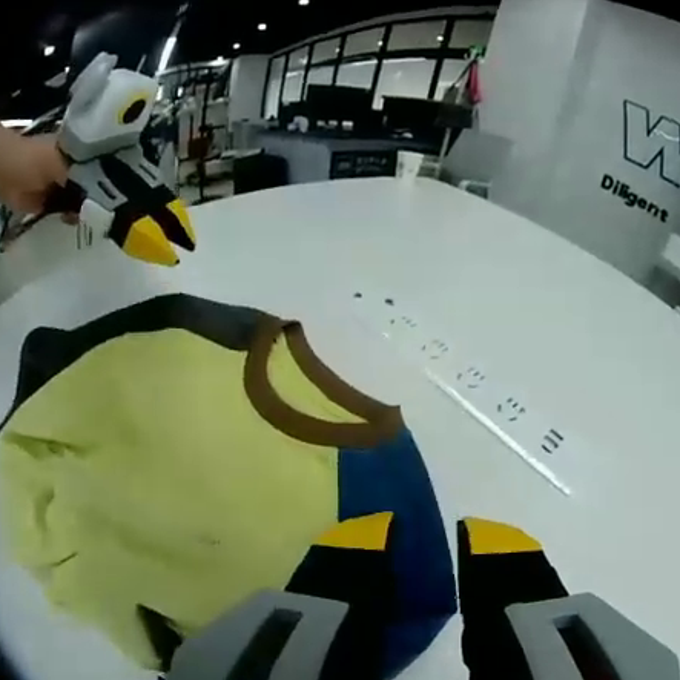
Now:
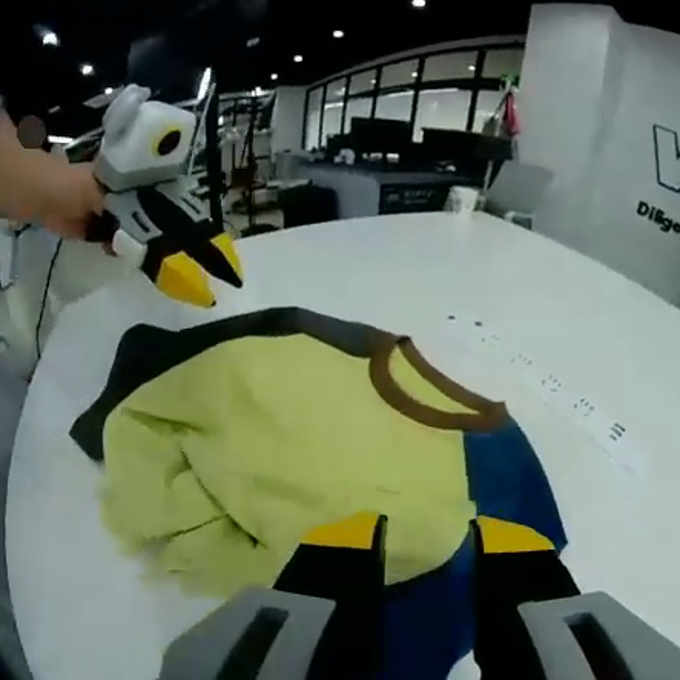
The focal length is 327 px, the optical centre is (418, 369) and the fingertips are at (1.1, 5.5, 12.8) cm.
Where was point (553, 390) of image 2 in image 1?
[472, 386]
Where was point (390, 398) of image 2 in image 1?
[262, 404]
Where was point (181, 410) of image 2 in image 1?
[58, 426]
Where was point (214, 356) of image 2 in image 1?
[93, 360]
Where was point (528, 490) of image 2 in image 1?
[414, 529]
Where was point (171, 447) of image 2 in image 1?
[43, 472]
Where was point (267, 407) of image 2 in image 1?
[137, 420]
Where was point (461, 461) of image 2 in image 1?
[333, 488]
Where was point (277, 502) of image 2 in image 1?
[135, 542]
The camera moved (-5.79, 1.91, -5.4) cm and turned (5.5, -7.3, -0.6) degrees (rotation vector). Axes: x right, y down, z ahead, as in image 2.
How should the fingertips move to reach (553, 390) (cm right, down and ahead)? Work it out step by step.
Match in image 1: (472, 386)
Lens distortion: too large to triangulate
Estimated depth ≈ 30.7 cm
Right of the camera ≈ 13.5 cm
Down from the camera ≈ 2.2 cm
Offset = (right, down, depth) - fingertips = (13.5, 2.2, 30.7) - (1.1, 5.5, 12.8) = (12.4, -3.3, 17.9) cm
Would closing now pinch that exact spot? no
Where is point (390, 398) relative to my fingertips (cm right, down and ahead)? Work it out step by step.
Match in image 1: (262, 404)
Lens distortion: too large to triangulate
Estimated depth ≈ 26.7 cm
Right of the camera = (x - centre x) × depth / focal length = (390 - 418) × 26.7 / 327 = -2.3 cm
Down from the camera = (y - centre y) × depth / focal length = (398 - 369) × 26.7 / 327 = 2.4 cm
Offset = (right, down, depth) - fingertips = (-2.3, 2.4, 26.7) - (1.1, 5.5, 12.8) = (-3.4, -3.1, 13.9) cm
Would closing now pinch that exact spot? no
